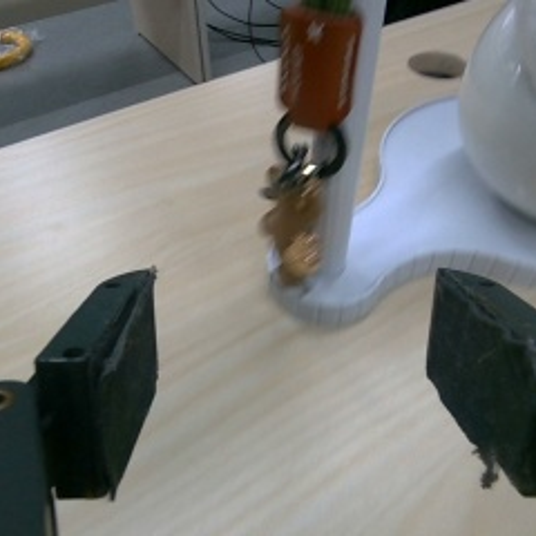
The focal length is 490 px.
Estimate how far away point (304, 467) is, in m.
0.189
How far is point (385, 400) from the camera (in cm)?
20.6
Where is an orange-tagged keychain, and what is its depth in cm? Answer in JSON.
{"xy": [318, 32], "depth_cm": 14.9}
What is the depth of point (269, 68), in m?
0.409
